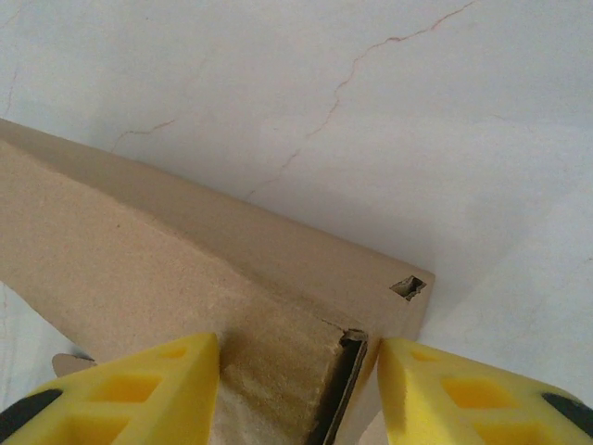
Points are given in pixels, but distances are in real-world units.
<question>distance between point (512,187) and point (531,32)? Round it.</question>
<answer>0.08 m or so.</answer>
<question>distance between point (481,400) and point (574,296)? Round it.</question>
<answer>0.16 m or so.</answer>
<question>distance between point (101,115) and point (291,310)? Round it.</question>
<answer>0.36 m or so.</answer>
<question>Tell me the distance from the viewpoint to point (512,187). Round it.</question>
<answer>It's 0.20 m away.</answer>
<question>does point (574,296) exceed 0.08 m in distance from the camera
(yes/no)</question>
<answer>yes</answer>
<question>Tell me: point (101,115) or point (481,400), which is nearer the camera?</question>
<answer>Looks like point (481,400).</answer>
